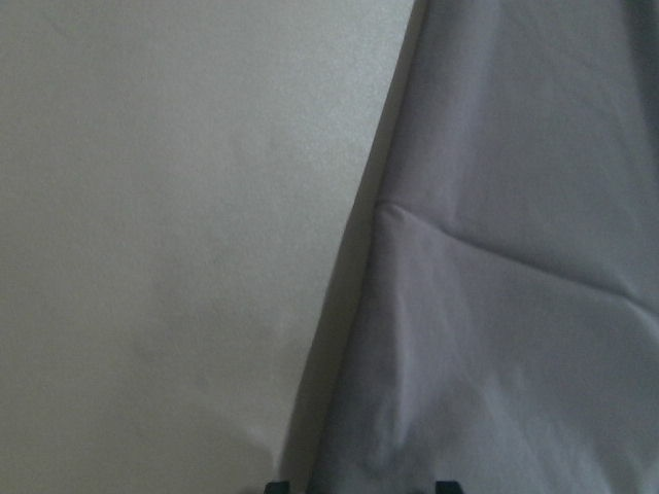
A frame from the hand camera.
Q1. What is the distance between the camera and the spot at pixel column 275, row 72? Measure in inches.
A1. 6.6 in

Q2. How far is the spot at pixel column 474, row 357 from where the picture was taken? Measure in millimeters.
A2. 199 mm

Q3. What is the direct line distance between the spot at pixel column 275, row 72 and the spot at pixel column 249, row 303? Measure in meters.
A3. 0.081 m

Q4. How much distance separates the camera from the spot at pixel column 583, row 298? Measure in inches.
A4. 9.3 in

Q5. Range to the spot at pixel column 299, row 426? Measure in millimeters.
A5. 161 mm

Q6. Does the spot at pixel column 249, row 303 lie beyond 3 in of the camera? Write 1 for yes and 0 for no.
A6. 1

